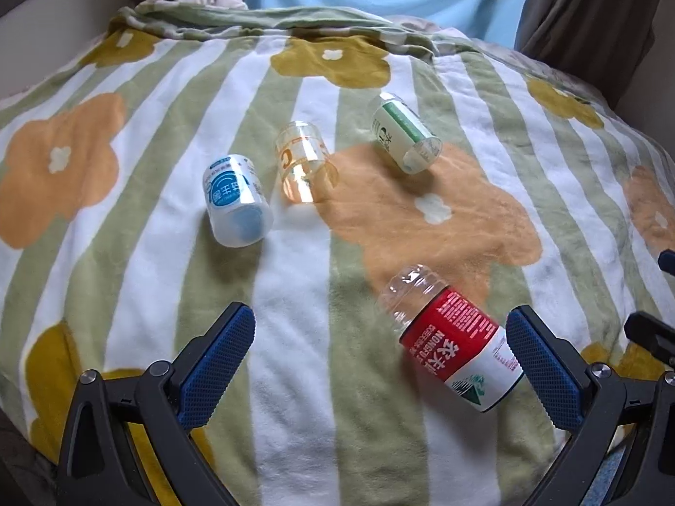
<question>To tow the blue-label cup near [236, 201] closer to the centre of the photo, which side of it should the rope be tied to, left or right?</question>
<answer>right</answer>
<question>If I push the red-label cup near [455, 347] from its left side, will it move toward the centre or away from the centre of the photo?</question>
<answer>away from the centre</answer>
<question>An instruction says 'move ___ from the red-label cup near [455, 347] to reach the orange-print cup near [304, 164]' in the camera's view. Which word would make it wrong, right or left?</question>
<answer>right</answer>
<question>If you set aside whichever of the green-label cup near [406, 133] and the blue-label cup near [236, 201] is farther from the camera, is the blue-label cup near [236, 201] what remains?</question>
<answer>yes</answer>
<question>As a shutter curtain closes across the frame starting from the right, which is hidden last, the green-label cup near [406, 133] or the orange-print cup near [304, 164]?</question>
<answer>the orange-print cup</answer>
